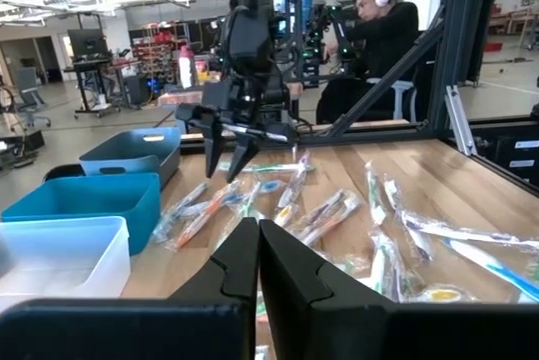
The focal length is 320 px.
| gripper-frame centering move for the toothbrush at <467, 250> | Right 251 mm, then down 134 mm. |
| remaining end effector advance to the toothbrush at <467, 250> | 209 mm. |
